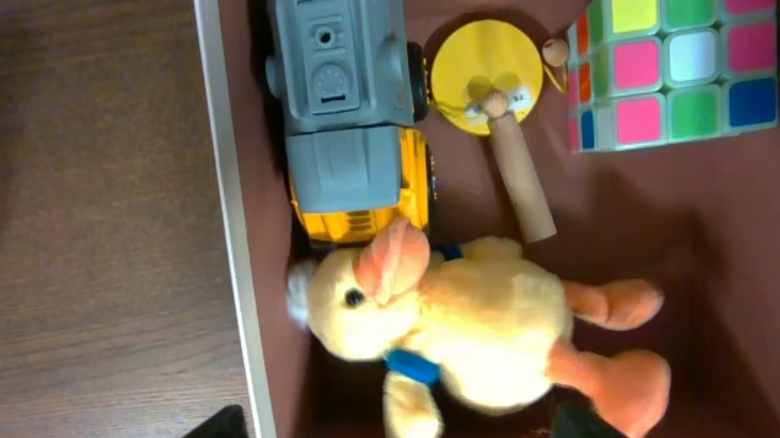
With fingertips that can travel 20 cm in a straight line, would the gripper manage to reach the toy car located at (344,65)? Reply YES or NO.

YES

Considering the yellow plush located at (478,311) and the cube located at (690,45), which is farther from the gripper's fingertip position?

the cube

